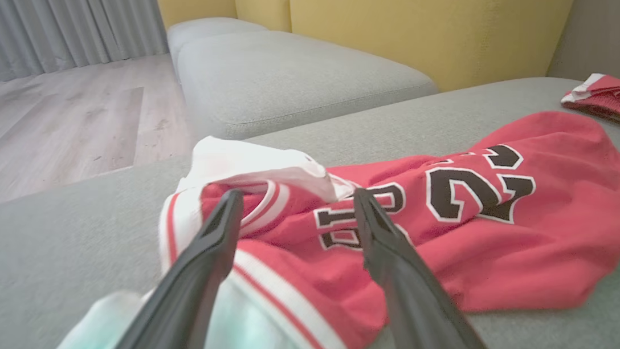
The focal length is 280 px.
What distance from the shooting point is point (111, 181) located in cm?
29.6

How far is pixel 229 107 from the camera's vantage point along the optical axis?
0.543 m

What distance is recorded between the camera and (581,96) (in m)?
0.350

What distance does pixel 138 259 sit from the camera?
0.191 meters

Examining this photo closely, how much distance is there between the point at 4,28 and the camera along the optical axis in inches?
89.42

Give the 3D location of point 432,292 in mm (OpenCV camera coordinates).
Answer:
(28, 27, 65)

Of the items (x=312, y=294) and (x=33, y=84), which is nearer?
(x=312, y=294)

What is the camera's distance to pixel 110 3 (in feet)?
8.447

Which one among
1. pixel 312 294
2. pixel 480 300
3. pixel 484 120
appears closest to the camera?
pixel 312 294

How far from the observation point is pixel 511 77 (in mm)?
669

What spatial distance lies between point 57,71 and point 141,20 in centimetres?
96.4

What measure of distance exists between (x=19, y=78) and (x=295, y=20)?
113.99 inches

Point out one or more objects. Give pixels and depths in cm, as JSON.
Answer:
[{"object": "garment", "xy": [475, 245], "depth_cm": 16.2}]

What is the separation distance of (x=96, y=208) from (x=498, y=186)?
0.332m

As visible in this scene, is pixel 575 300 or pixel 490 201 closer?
pixel 575 300

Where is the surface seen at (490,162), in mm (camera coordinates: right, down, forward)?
(128, -9, 201)

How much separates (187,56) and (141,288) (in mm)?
1072

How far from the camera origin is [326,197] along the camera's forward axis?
7.09 inches
